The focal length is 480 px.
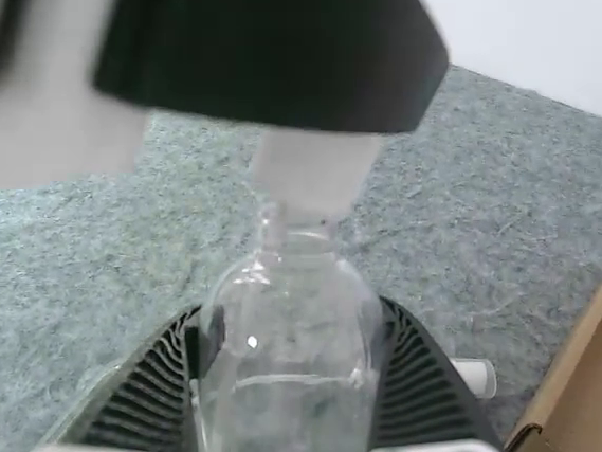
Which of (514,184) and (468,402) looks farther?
(514,184)

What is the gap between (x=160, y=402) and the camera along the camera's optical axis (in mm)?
92

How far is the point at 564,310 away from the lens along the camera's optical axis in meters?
0.252

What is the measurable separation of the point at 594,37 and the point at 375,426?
0.386m

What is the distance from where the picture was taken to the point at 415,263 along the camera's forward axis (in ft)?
0.910

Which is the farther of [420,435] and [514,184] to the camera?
[514,184]

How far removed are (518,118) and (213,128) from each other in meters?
0.238

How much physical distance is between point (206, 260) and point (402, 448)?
0.694 ft

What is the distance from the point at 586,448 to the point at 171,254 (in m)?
0.232

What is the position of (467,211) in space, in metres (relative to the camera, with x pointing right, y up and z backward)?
(0.108, 0.010, -0.307)

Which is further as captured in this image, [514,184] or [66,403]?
[514,184]

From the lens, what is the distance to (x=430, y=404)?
0.291 ft

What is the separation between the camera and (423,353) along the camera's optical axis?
102 mm

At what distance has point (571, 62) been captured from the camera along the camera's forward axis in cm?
37.6

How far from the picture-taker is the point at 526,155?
342mm

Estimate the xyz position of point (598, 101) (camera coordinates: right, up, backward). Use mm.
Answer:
(238, 100, -375)

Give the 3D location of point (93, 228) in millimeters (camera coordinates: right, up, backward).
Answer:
(-127, -1, -298)

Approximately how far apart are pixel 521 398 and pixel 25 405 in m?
0.232

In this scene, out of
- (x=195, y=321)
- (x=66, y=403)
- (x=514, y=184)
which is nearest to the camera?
(x=195, y=321)

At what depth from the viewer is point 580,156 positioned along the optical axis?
33.9 cm

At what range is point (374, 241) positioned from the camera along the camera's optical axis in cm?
28.8

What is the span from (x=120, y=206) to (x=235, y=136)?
97 millimetres

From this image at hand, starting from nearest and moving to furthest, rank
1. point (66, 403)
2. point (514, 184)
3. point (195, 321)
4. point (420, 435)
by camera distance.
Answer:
point (420, 435), point (195, 321), point (66, 403), point (514, 184)
